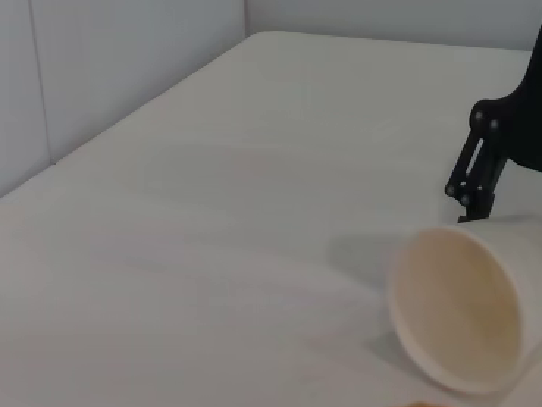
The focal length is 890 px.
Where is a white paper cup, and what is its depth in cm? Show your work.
Pixel: (475, 306)
Edge pixels: (479, 222), (479, 394)
Apparent span = 394 − 222 = 172 px
True span ≈ 7.6 cm
Distance from the camera = focal length × true span / apparent span = 890 × 7.6 / 172 = 39.3 cm
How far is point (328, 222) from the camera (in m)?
0.568
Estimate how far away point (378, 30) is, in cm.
95.3
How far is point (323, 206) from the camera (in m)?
0.591
